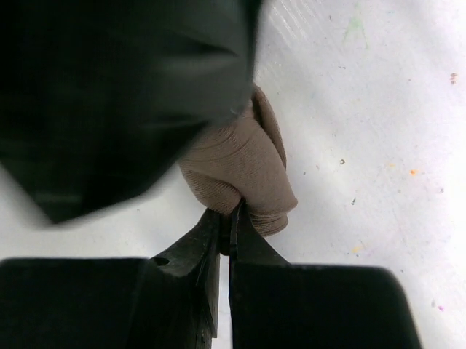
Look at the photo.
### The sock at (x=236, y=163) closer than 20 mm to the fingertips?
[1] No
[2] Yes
1

